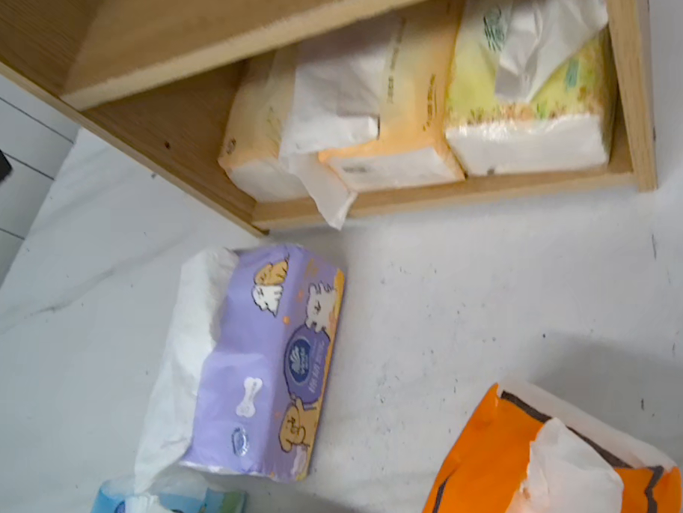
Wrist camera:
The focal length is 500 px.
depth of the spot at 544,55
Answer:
Roughly 25.3 centimeters from the viewpoint.
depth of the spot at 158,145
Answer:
Somewhere near 39.0 centimeters.
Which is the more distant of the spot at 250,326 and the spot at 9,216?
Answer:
It would be the spot at 9,216.
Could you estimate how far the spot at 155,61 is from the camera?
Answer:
I'd estimate 29.5 centimeters.
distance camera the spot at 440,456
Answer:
Roughly 29.1 centimeters.
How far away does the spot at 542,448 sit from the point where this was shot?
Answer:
Approximately 17.2 centimeters.
